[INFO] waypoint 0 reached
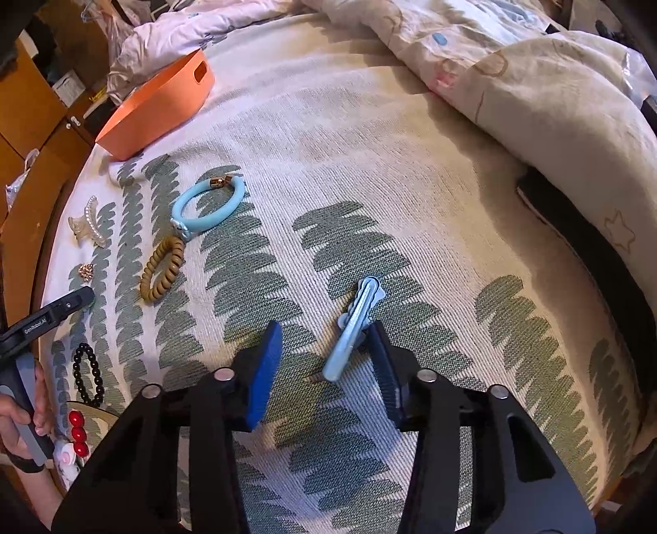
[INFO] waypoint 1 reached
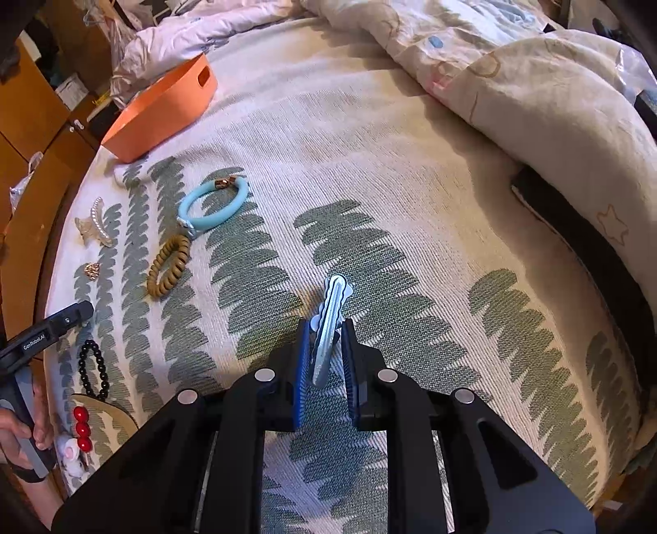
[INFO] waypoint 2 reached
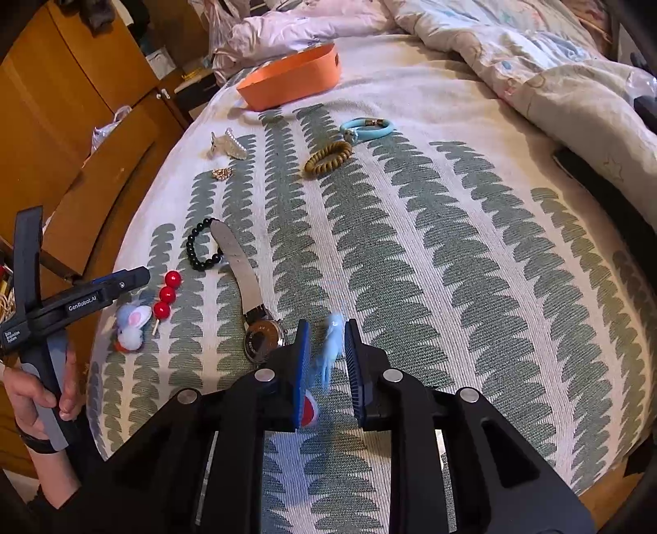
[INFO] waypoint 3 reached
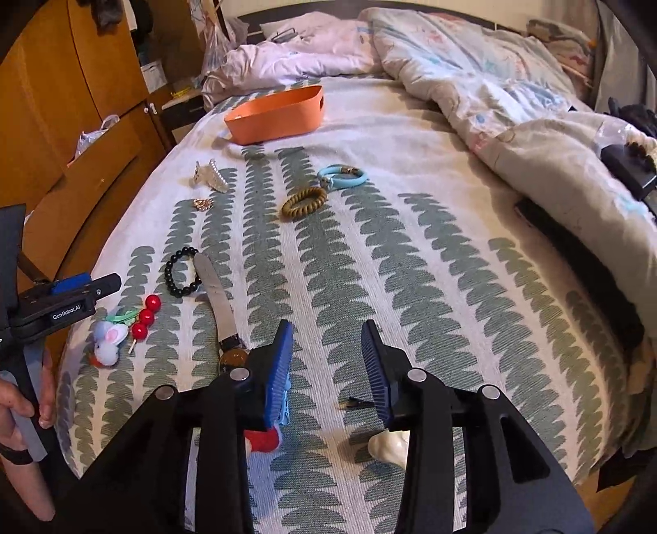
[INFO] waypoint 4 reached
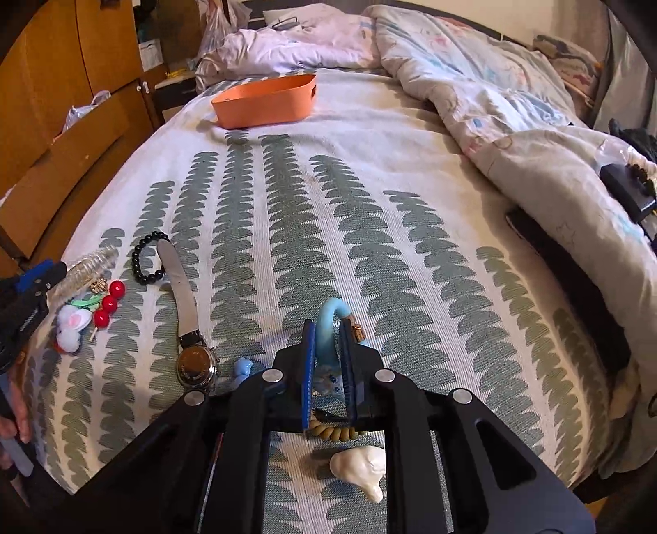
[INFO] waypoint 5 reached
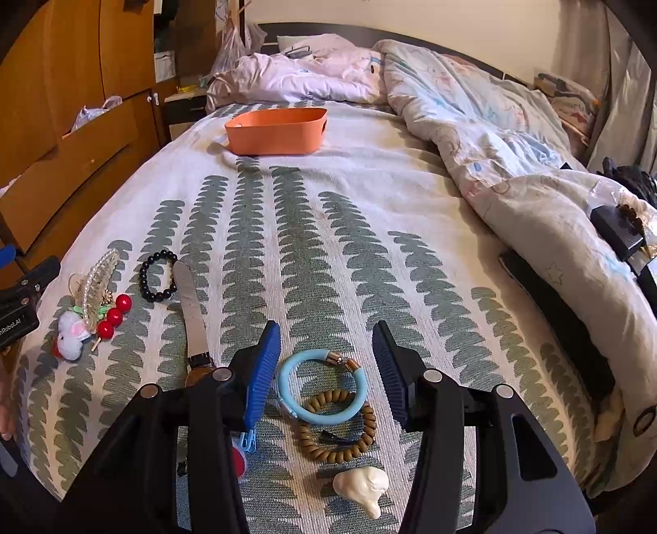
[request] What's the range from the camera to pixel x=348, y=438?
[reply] 14.9cm
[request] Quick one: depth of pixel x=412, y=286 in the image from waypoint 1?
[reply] 13.8cm
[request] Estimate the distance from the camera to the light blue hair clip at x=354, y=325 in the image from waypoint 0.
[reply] 12.2cm
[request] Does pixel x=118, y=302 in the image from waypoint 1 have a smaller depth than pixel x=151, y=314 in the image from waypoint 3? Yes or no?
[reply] yes
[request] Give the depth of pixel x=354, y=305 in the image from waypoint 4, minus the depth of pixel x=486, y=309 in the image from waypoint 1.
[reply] 6.4cm
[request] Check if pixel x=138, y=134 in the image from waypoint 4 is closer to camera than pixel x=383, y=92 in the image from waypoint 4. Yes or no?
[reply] no
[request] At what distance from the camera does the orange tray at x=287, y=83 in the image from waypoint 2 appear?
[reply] 36.1cm
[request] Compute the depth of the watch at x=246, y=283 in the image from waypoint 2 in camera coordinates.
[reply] 22.4cm
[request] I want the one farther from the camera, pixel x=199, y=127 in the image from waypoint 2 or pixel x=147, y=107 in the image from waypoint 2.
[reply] pixel x=147, y=107 in the image from waypoint 2
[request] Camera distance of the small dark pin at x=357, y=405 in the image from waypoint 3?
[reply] 16.3cm
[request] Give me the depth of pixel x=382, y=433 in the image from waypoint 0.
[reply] 10.5cm
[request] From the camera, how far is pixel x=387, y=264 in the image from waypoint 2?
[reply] 18.1cm
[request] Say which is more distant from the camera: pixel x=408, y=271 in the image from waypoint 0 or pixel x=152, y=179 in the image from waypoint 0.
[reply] pixel x=152, y=179 in the image from waypoint 0
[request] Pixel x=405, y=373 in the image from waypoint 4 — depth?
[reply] 15.9cm
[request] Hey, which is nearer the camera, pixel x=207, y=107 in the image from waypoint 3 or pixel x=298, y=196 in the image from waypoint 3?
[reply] pixel x=298, y=196 in the image from waypoint 3
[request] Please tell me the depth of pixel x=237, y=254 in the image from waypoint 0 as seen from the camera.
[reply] 15.2cm
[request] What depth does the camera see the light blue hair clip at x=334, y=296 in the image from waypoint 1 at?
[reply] 12.6cm
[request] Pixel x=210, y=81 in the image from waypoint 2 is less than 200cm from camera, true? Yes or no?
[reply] yes
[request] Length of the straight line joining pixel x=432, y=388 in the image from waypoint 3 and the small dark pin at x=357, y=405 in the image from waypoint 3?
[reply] 11.3cm
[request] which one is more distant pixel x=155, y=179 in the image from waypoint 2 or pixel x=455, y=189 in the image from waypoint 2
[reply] pixel x=155, y=179 in the image from waypoint 2
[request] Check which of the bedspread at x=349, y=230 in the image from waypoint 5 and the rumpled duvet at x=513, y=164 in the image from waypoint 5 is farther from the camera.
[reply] the rumpled duvet
